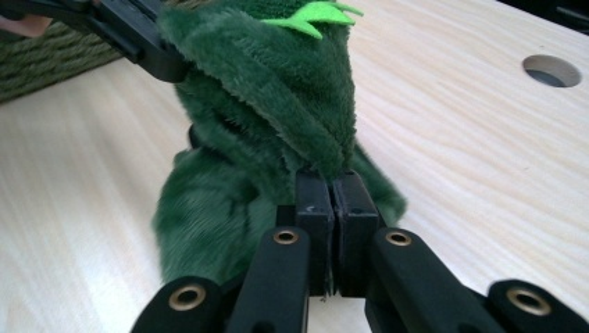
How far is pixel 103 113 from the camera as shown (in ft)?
0.884

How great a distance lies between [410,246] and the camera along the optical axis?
6.6 centimetres

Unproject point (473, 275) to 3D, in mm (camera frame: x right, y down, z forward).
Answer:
(109, 66, 182)

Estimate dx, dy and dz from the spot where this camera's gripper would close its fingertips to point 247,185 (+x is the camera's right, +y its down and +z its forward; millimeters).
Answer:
(-28, 1, 15)

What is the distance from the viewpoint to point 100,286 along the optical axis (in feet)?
0.605

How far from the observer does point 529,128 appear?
0.247m

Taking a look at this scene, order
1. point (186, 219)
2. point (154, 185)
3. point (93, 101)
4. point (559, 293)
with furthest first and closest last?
point (93, 101), point (154, 185), point (559, 293), point (186, 219)

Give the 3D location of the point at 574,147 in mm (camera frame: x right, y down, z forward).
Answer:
(219, -15, 234)

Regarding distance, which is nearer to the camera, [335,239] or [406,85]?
[335,239]

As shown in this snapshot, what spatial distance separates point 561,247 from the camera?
191 millimetres

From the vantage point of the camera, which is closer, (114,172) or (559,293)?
(559,293)

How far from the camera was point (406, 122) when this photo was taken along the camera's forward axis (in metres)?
0.254

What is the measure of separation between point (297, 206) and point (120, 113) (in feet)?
0.834

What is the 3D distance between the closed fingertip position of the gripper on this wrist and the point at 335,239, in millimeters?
36

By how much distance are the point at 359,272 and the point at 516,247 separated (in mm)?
173

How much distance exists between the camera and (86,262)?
193 mm

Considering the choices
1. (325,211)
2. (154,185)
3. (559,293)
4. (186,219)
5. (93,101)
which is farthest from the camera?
(93,101)

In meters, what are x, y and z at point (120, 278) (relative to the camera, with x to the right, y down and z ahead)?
(-0.108, 0.070, 0.187)

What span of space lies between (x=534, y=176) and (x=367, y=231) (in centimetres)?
21.6

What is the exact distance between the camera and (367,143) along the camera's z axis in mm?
242

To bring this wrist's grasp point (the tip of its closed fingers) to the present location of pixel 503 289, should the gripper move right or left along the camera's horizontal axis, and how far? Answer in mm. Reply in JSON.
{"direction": "right", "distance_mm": 30}

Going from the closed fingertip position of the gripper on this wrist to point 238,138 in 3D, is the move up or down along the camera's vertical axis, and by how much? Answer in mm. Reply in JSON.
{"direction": "up", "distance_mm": 18}

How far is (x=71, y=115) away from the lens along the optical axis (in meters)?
0.269

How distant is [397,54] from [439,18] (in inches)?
3.52

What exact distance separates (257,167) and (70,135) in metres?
0.227

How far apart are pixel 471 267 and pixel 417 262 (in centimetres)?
15.7

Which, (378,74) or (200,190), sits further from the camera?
(378,74)
